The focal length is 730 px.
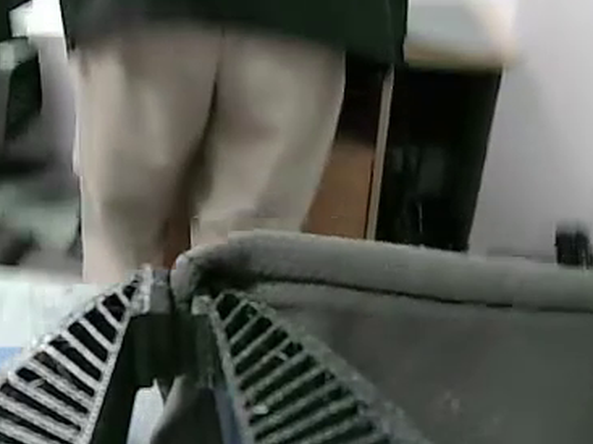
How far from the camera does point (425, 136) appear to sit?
5.098ft

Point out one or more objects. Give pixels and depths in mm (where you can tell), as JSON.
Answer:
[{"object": "olive shirt", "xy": [487, 376]}, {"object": "person", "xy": [244, 21], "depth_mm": 704}]

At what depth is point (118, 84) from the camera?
2.465 ft

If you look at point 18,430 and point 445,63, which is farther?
point 445,63

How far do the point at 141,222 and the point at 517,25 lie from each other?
0.90 m

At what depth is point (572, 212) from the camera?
1.55 m

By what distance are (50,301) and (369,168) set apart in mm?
581

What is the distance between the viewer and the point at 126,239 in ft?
2.95

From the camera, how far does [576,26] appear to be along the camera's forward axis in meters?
1.39

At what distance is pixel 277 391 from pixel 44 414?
29mm

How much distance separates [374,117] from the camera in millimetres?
1122

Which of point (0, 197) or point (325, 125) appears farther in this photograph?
point (0, 197)

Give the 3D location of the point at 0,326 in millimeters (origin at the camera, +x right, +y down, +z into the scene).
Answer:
(-267, 96, 651)

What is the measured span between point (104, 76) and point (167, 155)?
116 millimetres

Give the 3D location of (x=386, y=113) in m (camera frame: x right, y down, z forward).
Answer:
(0.137, -0.165, 1.130)

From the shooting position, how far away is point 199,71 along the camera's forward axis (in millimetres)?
752

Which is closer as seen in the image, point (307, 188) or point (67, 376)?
point (67, 376)

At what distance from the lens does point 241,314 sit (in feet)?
0.37
